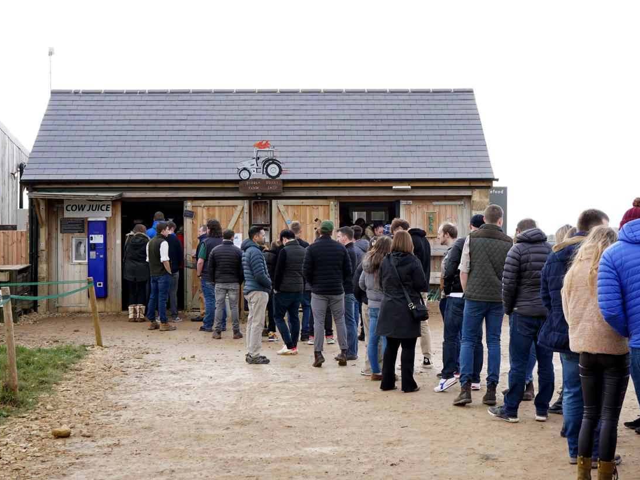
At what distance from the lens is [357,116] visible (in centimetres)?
1638

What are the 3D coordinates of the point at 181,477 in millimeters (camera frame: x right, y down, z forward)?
(-954, 1633, 4615)

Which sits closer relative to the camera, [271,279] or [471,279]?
[471,279]

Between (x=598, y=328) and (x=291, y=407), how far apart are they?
127 inches

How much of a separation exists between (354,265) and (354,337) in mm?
1113

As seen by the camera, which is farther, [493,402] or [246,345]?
[246,345]

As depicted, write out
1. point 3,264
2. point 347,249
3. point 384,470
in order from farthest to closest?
point 3,264 > point 347,249 > point 384,470

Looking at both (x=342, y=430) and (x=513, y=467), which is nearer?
(x=513, y=467)

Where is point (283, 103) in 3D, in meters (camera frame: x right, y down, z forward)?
(-0.90, -3.38, 16.66)

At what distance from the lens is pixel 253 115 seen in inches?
637

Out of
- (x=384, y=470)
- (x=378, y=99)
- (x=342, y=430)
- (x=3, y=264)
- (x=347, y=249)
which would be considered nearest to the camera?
(x=384, y=470)

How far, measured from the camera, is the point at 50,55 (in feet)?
73.0

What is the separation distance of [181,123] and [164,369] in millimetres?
8653

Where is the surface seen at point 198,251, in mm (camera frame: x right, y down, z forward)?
(-2145, 200, 11820)

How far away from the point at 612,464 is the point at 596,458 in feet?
1.82

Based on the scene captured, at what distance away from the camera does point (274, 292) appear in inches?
383

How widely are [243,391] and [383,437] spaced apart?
2.23 meters

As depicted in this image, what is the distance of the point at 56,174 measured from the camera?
46.3 ft

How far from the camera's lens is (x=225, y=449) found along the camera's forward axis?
5260 millimetres

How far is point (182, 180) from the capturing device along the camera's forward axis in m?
14.2

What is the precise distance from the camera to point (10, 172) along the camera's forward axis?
23.9 metres

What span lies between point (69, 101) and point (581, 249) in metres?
14.6

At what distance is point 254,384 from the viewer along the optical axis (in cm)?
764
